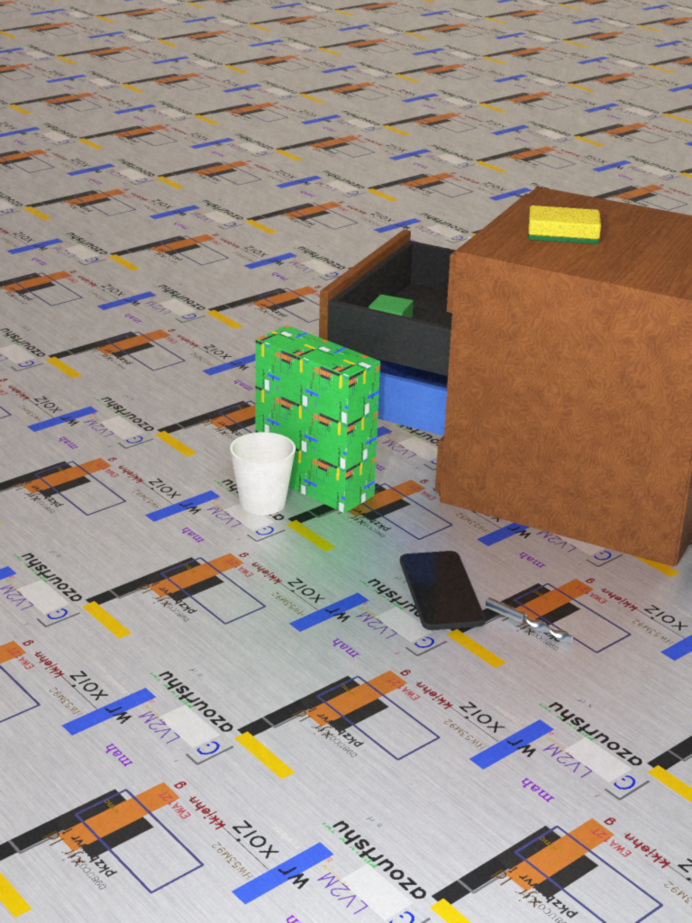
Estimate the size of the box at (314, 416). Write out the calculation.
Physical span ≈ 21.3 cm
Edge pixels: (311, 497), (318, 337)
Span in the image = √((318 − 311)² + (497 − 337)²) = 160 px
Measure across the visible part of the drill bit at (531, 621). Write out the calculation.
Physical span ≈ 11.6 cm
Edge pixels: (486, 601), (572, 640)
Span in the image = √((572 − 486)² + (640 − 601)²) = 94 px
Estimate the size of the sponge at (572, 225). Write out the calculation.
Physical span ≈ 8.8 cm
Edge pixels: (528, 222), (600, 227)
Span in the image = √((600 − 528)² + (227 − 222)²) = 72 px
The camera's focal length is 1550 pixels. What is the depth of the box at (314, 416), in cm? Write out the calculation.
Depth = focal length × physical span ÷ span in the image = 1550 × 21.3 ÷ 160 = 206.3 cm
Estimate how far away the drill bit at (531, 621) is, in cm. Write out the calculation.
Depth = focal length × physical span ÷ span in the image = 1550 × 11.6 ÷ 94 = 191.3 cm
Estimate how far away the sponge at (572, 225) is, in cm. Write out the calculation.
Depth = focal length × physical span ÷ span in the image = 1550 × 8.8 ÷ 72 = 189.4 cm
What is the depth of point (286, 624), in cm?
180.6
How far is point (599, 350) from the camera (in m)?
1.853
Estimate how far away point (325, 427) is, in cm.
198.9
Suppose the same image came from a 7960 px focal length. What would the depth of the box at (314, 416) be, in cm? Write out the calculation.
Depth = focal length × physical span ÷ span in the image = 7960 × 21.3 ÷ 160 = 1059.7 cm
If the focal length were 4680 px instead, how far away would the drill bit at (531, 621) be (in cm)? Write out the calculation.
Depth = focal length × physical span ÷ span in the image = 4680 × 11.6 ÷ 94 = 577.5 cm
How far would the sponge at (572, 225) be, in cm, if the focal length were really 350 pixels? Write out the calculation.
Depth = focal length × physical span ÷ span in the image = 350 × 8.8 ÷ 72 = 42.8 cm
